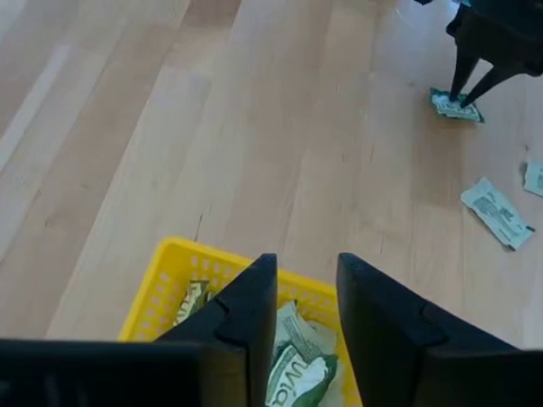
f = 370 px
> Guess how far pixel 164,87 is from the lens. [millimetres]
About 319 mm from the camera.
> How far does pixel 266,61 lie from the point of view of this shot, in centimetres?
34.9 cm.
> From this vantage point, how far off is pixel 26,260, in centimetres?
Close to 24.4 cm.
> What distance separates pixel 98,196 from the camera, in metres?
0.270 m.
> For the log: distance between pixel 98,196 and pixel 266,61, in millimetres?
Approximately 196 mm.
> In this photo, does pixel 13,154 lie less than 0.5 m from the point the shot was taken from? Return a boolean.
true
